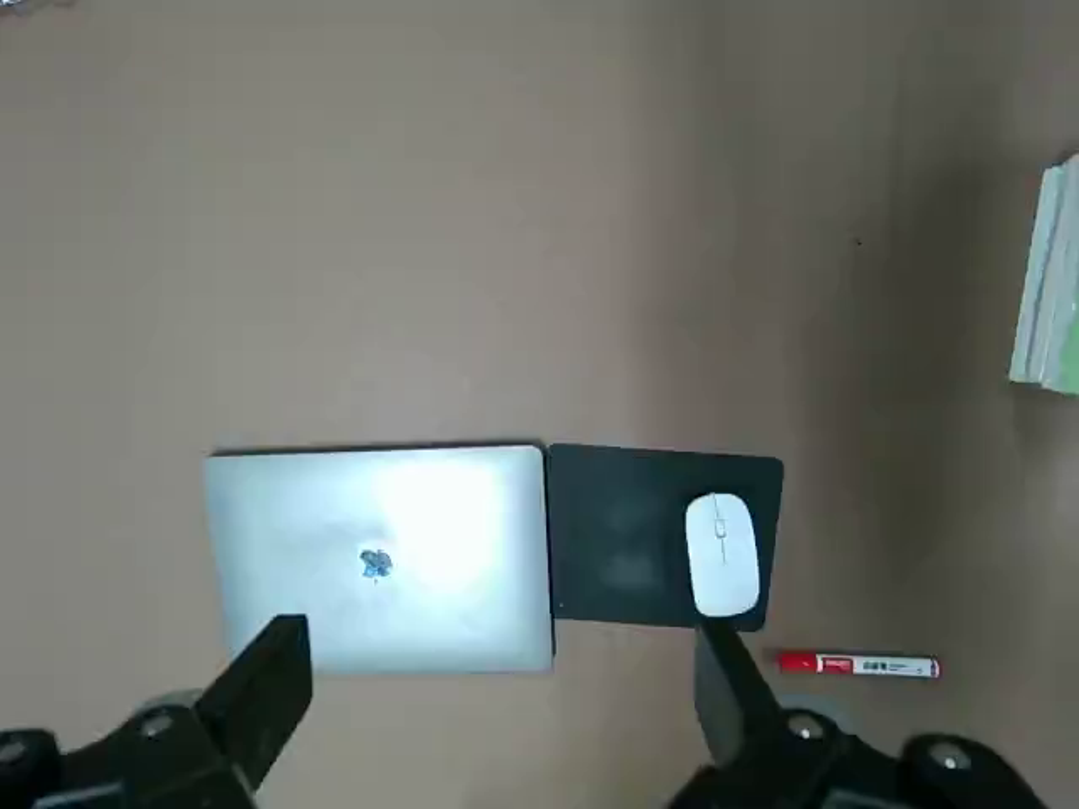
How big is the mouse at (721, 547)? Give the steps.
Real span ≈ 10.9 cm
Endpoints: (716, 495), (729, 615)
Apparent span = √((729 − 716)² + (615 − 495)²) = 121 px
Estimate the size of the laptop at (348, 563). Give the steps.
Real span ≈ 30.4 cm
Endpoints: (217, 567), (546, 557)
Apparent span = √((546 − 217)² + (567 − 557)²) = 329 px
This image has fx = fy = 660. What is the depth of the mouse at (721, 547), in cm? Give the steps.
Depth = focal length × real span ÷ apparent span = 660 × 10.9 ÷ 121 = 59.5 cm
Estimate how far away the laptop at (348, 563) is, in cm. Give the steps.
Depth = focal length × real span ÷ apparent span = 660 × 30.4 ÷ 329 = 61.0 cm
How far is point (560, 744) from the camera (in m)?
0.623
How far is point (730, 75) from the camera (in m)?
0.521
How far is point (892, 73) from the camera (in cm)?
51.6
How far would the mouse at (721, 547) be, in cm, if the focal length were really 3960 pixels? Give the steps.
Depth = focal length × real span ÷ apparent span = 3960 × 10.9 ÷ 121 = 356.7 cm
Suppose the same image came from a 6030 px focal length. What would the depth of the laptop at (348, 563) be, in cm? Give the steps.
Depth = focal length × real span ÷ apparent span = 6030 × 30.4 ÷ 329 = 557.2 cm
